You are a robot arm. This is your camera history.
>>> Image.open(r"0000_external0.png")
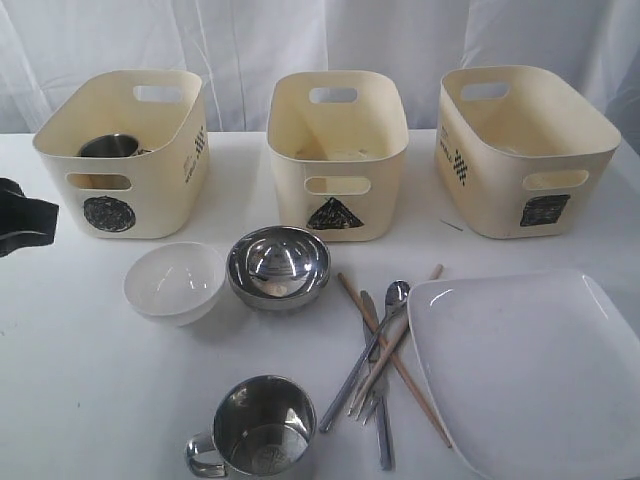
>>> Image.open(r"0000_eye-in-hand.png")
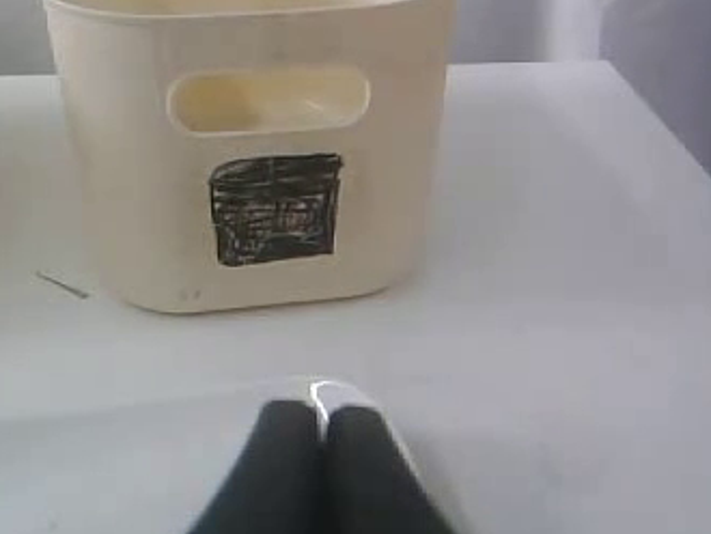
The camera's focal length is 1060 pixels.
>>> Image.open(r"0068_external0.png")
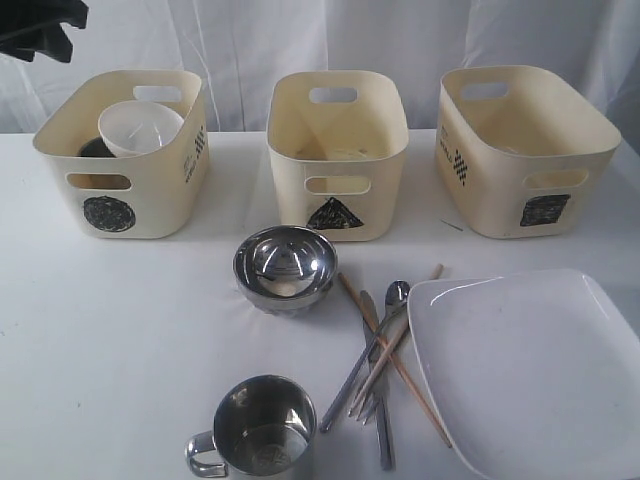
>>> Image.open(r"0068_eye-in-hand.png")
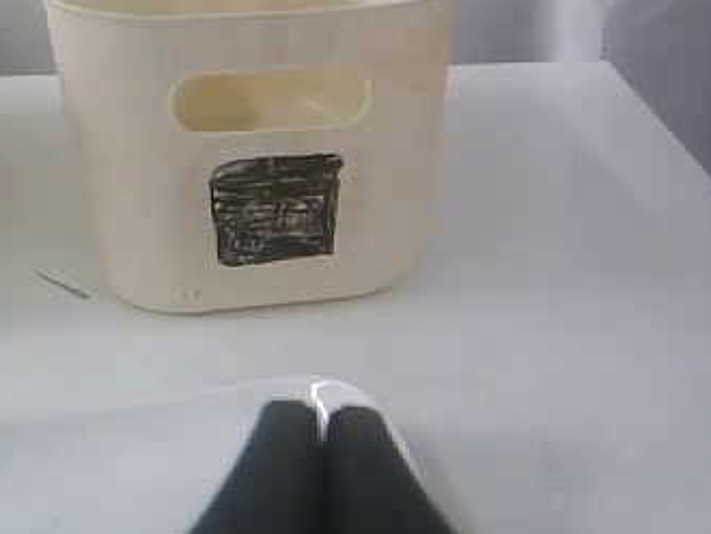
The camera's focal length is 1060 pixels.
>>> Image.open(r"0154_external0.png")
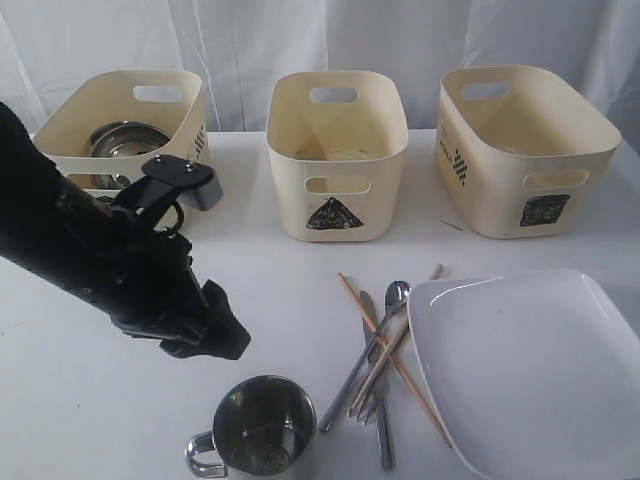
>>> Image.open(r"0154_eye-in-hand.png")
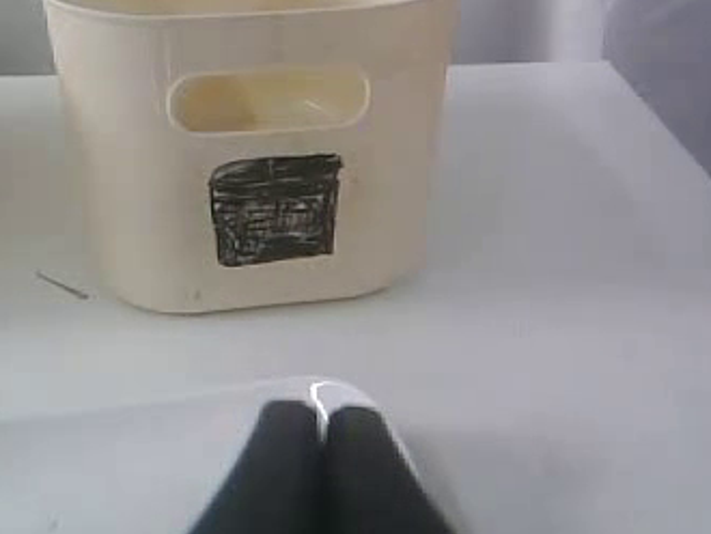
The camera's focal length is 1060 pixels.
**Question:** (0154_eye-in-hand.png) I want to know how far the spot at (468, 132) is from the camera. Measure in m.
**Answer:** 0.645

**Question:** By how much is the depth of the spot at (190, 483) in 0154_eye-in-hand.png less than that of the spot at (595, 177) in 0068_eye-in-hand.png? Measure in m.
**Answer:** 0.218

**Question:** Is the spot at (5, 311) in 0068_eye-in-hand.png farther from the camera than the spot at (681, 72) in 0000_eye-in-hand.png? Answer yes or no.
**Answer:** No.

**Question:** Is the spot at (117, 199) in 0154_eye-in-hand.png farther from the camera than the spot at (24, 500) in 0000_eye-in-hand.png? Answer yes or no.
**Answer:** Yes.

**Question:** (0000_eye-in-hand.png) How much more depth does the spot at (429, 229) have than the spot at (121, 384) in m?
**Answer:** 0.110

